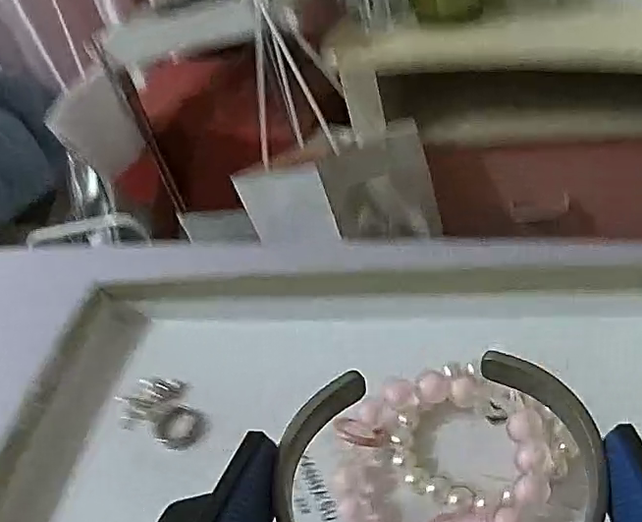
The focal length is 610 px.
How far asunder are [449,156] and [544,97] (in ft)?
0.395

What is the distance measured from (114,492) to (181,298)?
4.35 inches

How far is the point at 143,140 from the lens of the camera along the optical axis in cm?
67.1

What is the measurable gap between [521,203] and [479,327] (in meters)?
0.429

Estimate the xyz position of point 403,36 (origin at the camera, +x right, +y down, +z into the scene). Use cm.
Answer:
(7.7, -22.7, 58.1)

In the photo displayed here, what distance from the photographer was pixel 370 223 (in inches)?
24.58

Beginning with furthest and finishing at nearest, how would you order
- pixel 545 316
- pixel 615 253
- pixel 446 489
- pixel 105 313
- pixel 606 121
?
pixel 606 121
pixel 105 313
pixel 615 253
pixel 545 316
pixel 446 489

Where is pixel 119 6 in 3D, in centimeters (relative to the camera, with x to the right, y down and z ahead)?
(-36.3, -43.0, 94.1)

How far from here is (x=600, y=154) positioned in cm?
57.9

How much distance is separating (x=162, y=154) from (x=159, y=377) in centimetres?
46.5

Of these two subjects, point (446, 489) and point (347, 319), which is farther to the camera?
point (347, 319)

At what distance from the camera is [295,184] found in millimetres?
585

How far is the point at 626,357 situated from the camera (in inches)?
8.68

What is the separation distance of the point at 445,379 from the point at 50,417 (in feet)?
0.654

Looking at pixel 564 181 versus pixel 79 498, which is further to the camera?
pixel 564 181

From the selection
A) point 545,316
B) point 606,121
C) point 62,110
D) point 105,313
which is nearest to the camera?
point 545,316

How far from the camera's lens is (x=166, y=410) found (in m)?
0.277

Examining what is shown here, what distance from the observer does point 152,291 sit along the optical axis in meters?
0.326

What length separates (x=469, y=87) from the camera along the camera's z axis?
62.1 cm

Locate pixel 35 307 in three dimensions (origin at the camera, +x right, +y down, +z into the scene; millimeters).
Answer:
(-199, 29, 386)

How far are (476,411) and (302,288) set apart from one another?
4.20 inches

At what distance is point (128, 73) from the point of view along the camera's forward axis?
64.0 centimetres

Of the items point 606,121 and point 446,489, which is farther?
point 606,121
